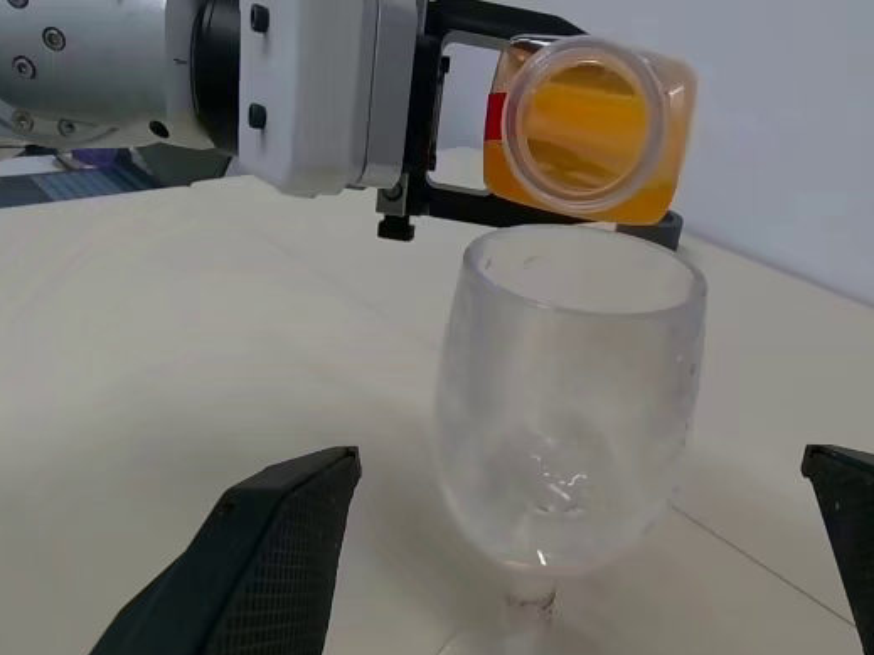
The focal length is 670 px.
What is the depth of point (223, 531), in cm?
7.0
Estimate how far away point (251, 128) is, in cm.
16.7
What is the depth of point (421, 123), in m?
0.175
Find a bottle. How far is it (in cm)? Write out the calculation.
Pixel: (554, 127)
Opposite edges: (566, 212), (607, 40)
Size in the image = √((607 - 566)² + (212 - 40)²) = 177 px
Physical size ≈ 3.9 cm
Distance = focal length · physical size / size in the image = 670 · 3.9 / 177 = 14.8 cm
